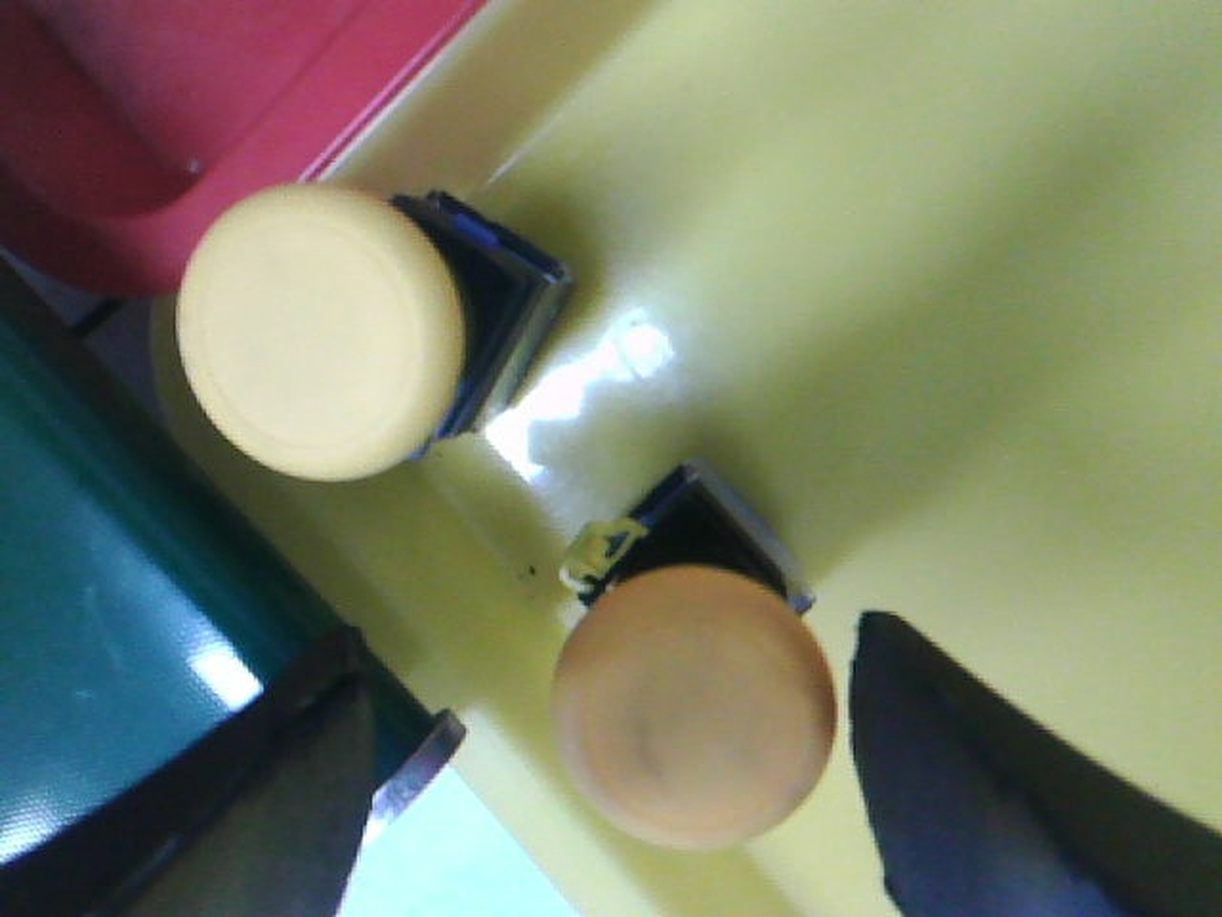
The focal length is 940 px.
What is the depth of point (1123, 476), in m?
0.183
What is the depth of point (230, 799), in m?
0.076
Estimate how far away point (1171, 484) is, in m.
0.182
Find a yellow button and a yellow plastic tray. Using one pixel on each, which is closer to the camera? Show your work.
Yellow button: at (319, 310), depth ≈ 12.1 cm
Yellow plastic tray: at (888, 247), depth ≈ 18.2 cm
Compare the depths: 12.1 < 18.2
Closer to the camera: yellow button
